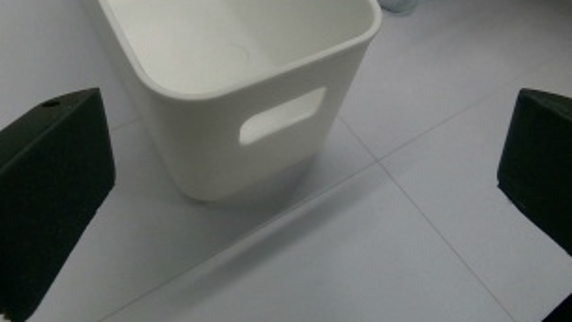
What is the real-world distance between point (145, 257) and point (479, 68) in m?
0.246

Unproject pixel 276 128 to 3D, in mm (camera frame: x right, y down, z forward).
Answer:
(-4, -14, 176)

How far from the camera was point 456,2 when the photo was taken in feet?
1.043

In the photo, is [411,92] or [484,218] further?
[411,92]

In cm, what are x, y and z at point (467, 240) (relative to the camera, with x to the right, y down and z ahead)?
(9.5, 4.1, 21.6)

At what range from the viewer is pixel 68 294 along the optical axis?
183 mm

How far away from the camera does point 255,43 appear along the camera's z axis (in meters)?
0.266

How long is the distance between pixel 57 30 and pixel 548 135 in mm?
287

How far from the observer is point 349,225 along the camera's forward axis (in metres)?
0.214

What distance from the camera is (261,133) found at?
0.568 feet

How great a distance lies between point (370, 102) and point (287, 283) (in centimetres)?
12.5

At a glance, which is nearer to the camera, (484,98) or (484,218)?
(484,218)

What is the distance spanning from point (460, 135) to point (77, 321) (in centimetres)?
22.7

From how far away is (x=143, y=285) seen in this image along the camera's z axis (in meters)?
0.188

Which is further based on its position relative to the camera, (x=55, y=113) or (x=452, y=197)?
(x=452, y=197)

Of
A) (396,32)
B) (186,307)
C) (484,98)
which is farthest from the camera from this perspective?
(396,32)

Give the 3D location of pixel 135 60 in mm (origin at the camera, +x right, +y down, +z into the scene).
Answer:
(-49, -33, 131)

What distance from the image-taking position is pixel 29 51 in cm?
25.2

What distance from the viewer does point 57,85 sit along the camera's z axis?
24.1 cm

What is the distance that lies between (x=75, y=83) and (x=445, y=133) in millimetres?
228

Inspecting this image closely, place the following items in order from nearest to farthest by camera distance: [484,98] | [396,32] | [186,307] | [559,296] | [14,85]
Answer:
[186,307], [559,296], [14,85], [484,98], [396,32]

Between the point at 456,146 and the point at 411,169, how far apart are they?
0.035m

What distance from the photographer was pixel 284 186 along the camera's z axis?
0.726ft
